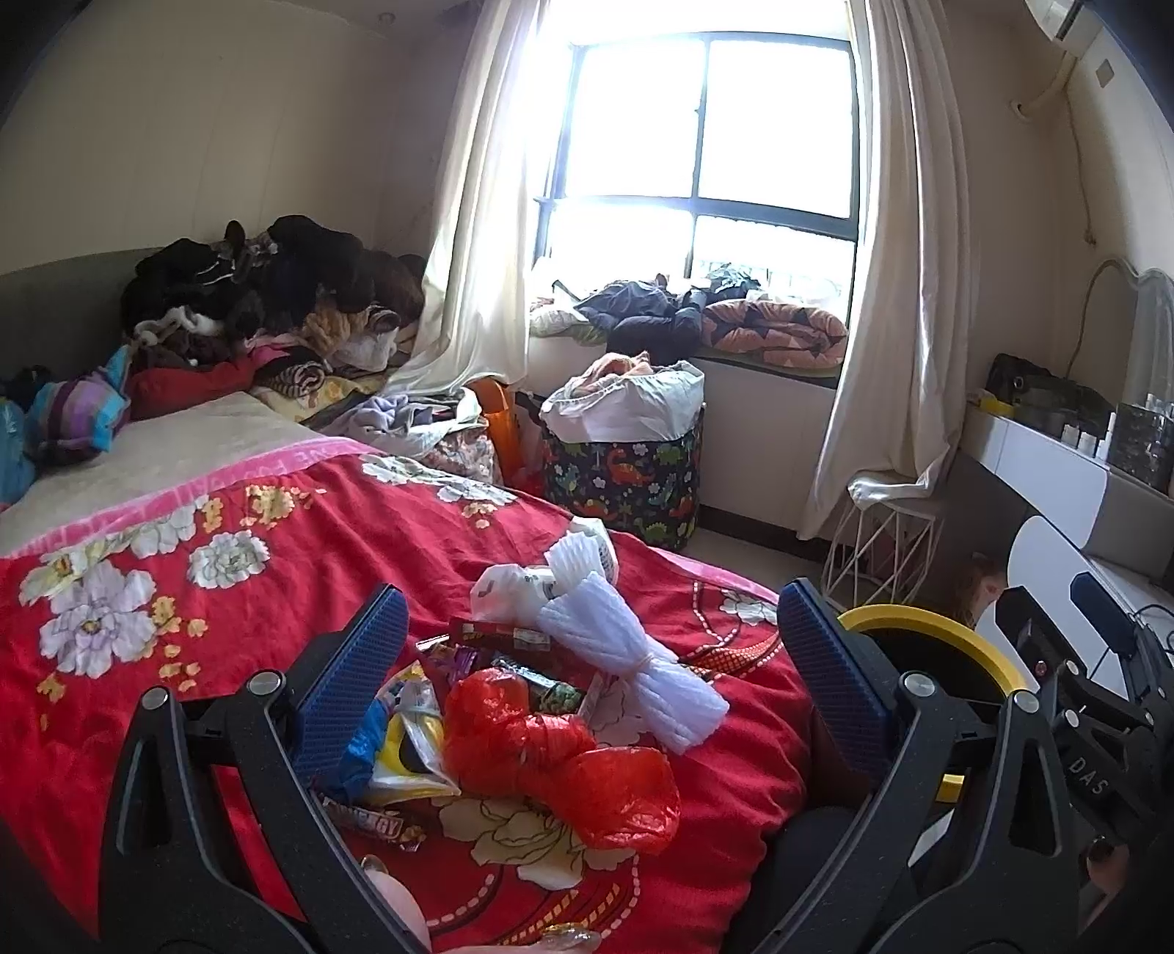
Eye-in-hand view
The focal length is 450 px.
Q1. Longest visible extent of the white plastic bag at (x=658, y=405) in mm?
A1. It comes to about 502mm.

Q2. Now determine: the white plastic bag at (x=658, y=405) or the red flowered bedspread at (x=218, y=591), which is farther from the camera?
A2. The white plastic bag is more distant.

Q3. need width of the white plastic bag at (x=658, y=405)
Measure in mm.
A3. It's about 195mm across.

